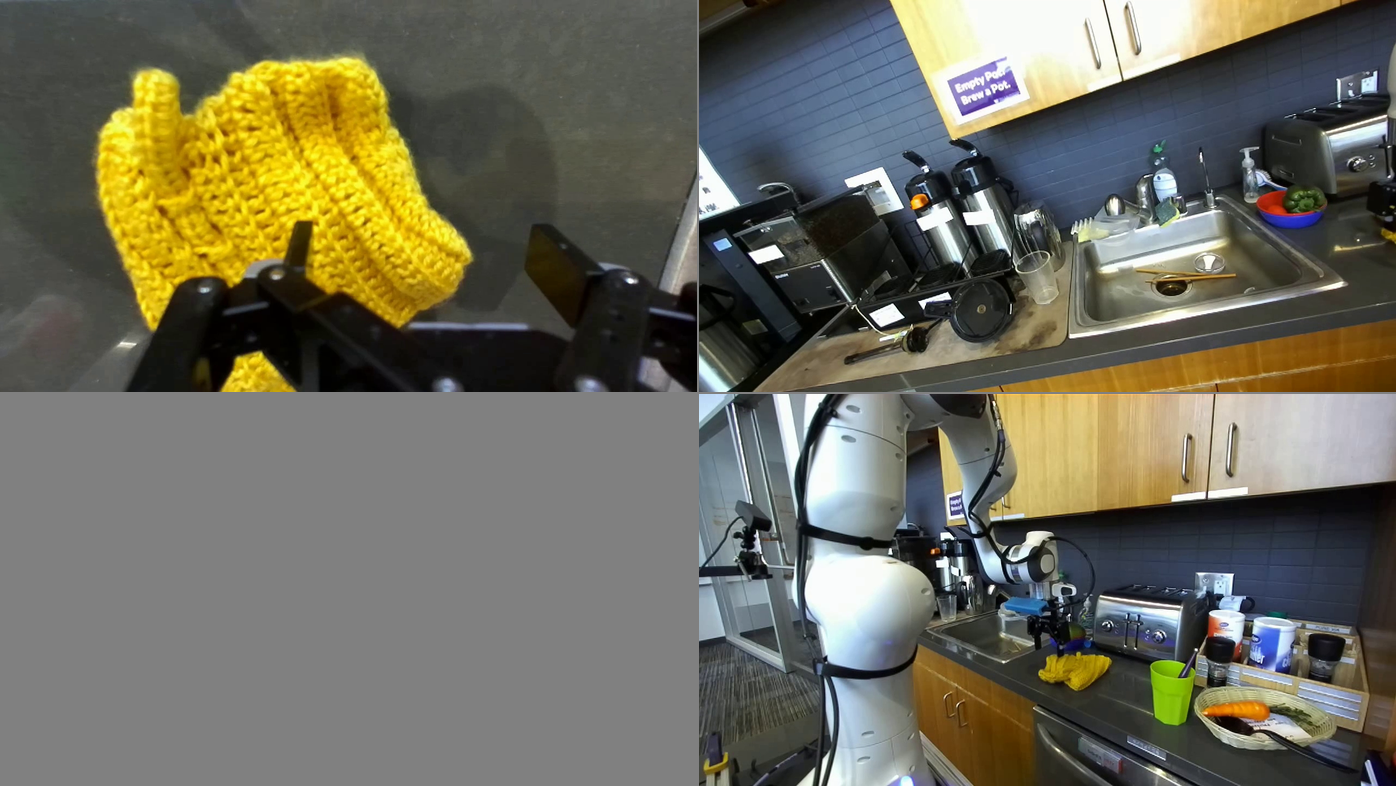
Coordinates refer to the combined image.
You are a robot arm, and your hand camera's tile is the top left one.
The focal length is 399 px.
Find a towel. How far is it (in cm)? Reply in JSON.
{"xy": [256, 179], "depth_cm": 17.0}
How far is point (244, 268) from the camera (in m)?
0.184
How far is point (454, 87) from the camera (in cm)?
19.6
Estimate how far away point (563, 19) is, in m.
0.184
